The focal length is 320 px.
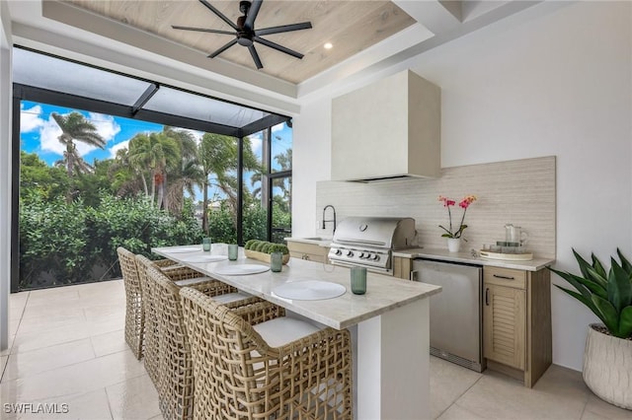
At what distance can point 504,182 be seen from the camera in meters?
2.69

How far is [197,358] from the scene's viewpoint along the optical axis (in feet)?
4.38

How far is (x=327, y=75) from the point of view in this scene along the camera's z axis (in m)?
4.03

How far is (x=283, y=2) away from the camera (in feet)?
8.83

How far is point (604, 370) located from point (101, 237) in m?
5.98

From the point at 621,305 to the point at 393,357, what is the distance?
1.58m

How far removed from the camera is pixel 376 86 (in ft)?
10.3

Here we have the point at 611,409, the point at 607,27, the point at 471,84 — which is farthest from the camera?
the point at 471,84

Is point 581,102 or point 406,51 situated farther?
point 406,51

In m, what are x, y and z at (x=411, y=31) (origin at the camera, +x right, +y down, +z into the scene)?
(0.92, -1.74, 3.06)

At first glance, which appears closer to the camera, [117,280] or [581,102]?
[581,102]

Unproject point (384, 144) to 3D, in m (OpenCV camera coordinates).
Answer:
(0.66, -0.64, 3.06)

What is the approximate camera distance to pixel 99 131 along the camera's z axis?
4.93 metres

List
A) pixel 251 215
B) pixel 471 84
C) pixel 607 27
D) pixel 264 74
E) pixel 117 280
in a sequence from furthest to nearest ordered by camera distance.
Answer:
pixel 251 215
pixel 117 280
pixel 264 74
pixel 471 84
pixel 607 27

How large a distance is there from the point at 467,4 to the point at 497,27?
33 centimetres

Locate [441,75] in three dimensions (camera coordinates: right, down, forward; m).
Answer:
(1.25, -1.34, 3.13)

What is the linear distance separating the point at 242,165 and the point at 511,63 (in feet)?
15.6

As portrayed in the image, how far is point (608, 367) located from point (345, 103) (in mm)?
3000

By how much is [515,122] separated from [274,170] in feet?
12.5

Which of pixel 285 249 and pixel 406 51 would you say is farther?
pixel 406 51

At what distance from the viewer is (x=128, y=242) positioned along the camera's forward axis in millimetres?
5207

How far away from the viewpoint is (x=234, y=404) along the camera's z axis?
1159 mm

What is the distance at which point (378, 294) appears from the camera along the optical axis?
142 cm
